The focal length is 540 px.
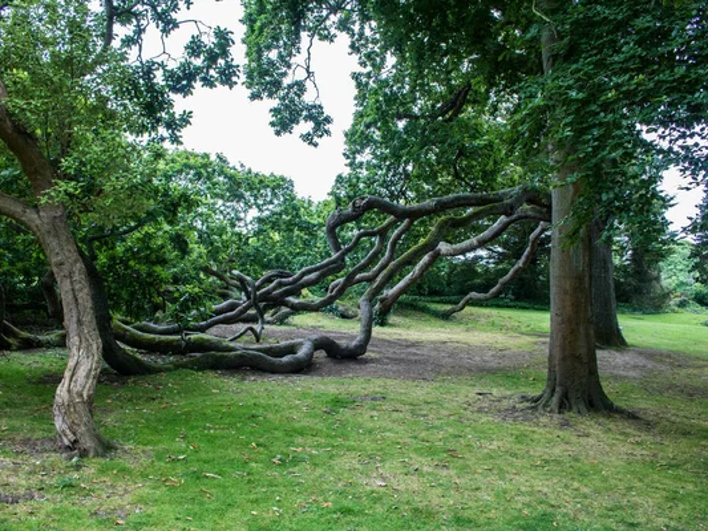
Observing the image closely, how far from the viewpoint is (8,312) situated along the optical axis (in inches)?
537

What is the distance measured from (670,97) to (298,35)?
9.32 meters

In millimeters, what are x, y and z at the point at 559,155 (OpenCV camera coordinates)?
(2591, -1379, 6786)

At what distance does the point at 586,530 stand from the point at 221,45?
32.4ft

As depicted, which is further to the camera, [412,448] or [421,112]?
[421,112]

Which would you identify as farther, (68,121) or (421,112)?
(421,112)

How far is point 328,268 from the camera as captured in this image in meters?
11.4

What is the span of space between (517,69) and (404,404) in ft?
22.0

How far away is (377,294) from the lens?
1251 cm

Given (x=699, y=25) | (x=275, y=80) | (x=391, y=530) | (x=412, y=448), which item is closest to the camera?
(x=391, y=530)

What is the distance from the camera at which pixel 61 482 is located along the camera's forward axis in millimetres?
4249

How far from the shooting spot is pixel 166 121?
9.81 meters

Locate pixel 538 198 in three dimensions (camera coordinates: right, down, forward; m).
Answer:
(3.69, -1.34, 10.77)

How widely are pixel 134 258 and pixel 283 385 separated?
3323 mm

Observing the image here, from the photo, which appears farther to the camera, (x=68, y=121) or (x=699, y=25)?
(x=68, y=121)

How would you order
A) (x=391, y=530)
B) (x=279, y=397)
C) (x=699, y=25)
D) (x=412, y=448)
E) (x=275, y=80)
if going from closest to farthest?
(x=391, y=530), (x=699, y=25), (x=412, y=448), (x=279, y=397), (x=275, y=80)

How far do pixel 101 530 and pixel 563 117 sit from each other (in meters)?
5.19

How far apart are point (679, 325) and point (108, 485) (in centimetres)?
2643

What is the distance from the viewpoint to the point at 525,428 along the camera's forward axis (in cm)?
713

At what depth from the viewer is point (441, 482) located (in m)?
4.98

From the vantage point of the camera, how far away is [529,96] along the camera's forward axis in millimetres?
6122

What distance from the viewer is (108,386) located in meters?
8.07

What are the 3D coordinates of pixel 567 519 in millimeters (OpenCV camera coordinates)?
(1709, 2034, 4309)
